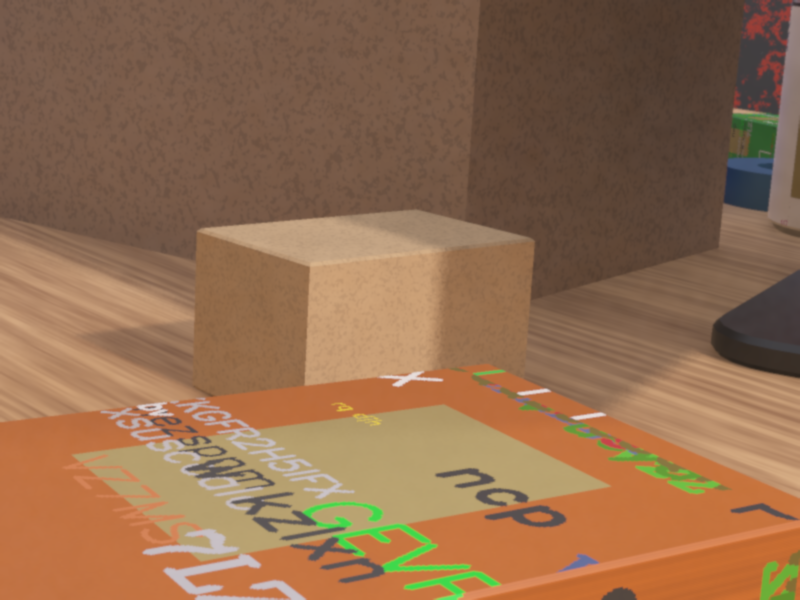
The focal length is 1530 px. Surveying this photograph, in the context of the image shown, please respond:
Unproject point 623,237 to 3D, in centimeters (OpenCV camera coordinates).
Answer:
(8.6, -2.4, 59.2)

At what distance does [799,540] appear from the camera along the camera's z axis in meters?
0.238

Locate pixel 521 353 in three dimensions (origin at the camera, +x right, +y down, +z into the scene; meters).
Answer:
(0.034, 0.015, 0.425)

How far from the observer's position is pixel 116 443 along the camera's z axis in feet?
0.835

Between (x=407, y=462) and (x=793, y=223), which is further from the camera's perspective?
(x=793, y=223)

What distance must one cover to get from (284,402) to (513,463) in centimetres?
4.9

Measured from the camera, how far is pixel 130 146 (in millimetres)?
588

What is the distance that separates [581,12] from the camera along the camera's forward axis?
53.6cm

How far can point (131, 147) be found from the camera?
23.13 inches

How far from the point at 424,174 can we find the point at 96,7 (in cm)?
16.4

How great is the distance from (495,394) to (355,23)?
0.814 ft

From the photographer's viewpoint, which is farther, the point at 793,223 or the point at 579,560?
the point at 793,223

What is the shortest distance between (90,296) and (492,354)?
0.160m

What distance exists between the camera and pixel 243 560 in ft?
0.688

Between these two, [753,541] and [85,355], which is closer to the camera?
[753,541]

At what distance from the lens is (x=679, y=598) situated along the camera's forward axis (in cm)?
22.6

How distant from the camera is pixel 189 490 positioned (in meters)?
0.235

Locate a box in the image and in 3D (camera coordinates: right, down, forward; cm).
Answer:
(356, 300), at (-1.1, 0.0, 38.1)
